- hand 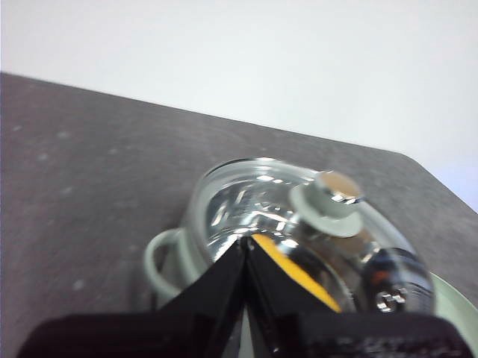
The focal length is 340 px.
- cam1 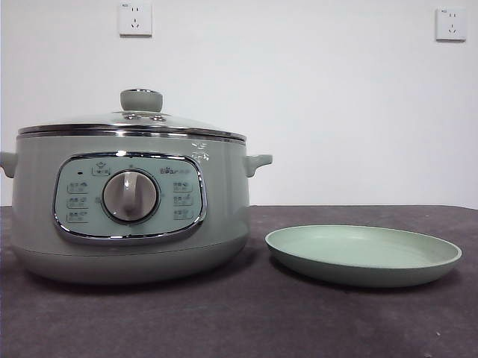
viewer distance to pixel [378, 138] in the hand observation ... 40.7 inches.
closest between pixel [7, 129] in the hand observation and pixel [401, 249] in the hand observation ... Pixel [401, 249] in the hand observation.
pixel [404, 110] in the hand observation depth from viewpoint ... 38.9 inches.
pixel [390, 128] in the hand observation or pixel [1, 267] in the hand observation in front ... Pixel [1, 267] in the hand observation.
